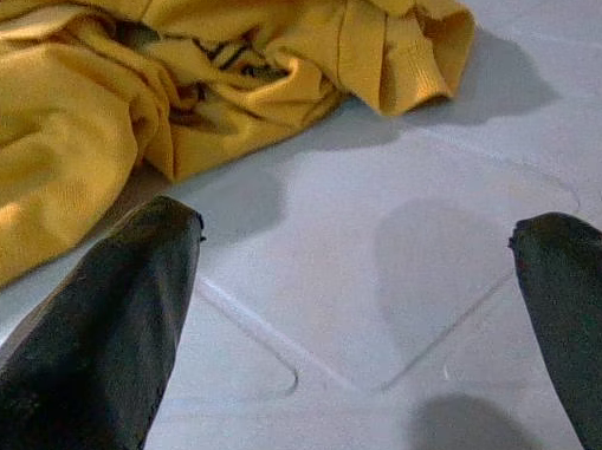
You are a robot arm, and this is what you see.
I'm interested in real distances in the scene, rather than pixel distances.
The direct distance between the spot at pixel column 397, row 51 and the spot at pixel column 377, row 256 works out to 9.0 cm.
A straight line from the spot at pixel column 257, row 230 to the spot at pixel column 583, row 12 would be 23.8 cm long.
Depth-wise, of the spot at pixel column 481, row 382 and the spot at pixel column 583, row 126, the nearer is the spot at pixel column 481, row 382.
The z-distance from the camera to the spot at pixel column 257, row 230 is 17.4 cm.
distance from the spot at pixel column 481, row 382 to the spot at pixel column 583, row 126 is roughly 12.7 cm
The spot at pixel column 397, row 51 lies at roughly 19.3 cm from the camera.
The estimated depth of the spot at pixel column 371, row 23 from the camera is 19.1 cm.
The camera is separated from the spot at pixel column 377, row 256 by 15.8 cm.
